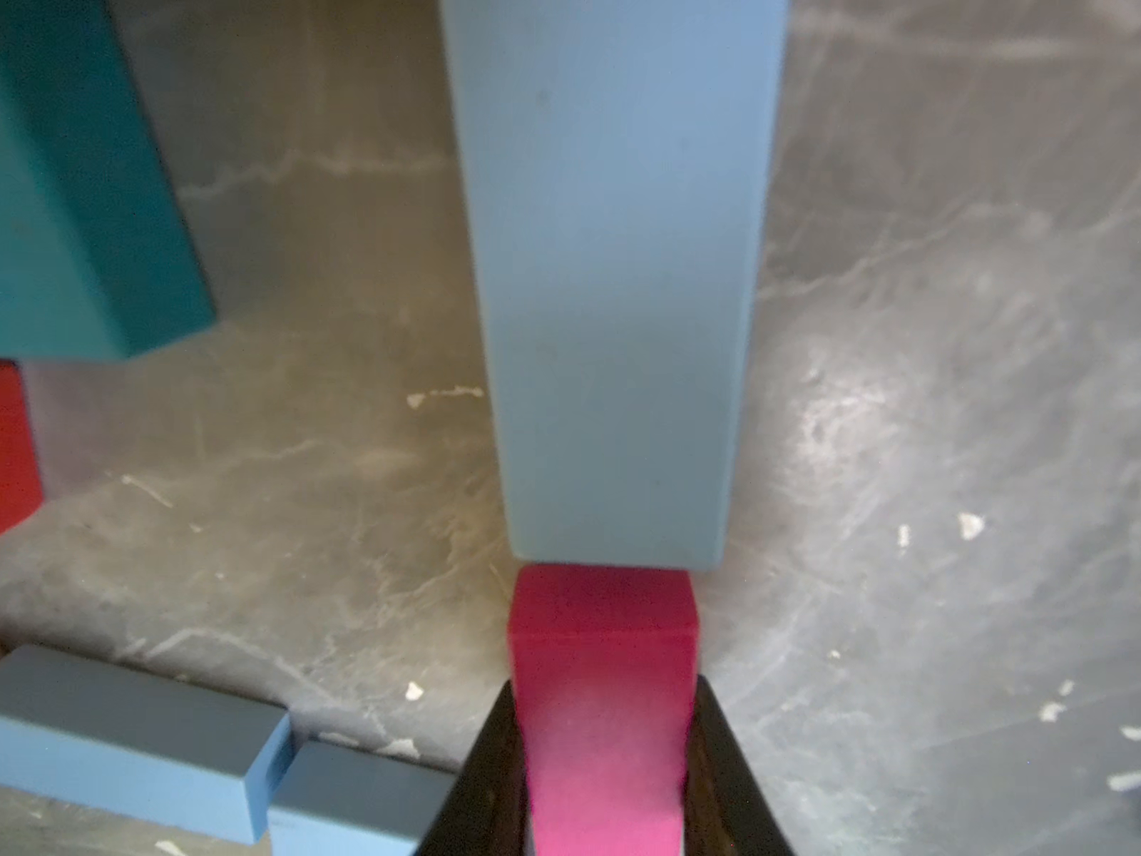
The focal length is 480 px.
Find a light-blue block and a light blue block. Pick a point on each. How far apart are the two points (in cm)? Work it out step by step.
Light-blue block: at (136, 744), depth ≈ 9.9 cm
Light blue block: at (360, 804), depth ≈ 10.8 cm
Gap across the image ≈ 4.6 cm
Depth gap = 10.8 − 9.9 = 0.9 cm
Distance = √(gap across the image² + depth gap²) = √(4.6² + 0.9²) = 4.7 cm
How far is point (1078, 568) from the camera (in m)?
0.08
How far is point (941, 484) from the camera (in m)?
0.07
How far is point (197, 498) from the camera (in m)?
0.09
